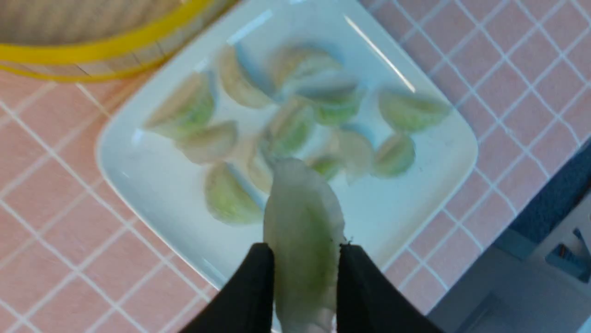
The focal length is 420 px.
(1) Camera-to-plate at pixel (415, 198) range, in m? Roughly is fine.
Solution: 0.35m
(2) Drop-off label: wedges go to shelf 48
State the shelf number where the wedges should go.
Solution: The wedges should go to shelf 48.
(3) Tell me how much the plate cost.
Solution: The photo can't show what the plate cost, so I can't tell.
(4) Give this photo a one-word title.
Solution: Wedges
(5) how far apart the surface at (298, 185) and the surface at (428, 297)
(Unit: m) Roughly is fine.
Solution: 0.29m
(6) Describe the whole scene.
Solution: A dark gripper holds a pale green piece over a white plate with rounded corners, where several pale green and whitish wedges are scattered. The plate rests on a surface with a pinkish tile pattern and light lines. Part of a round, yellow-rimmed object shows at the top left, and something grey and dark is at the lower right.
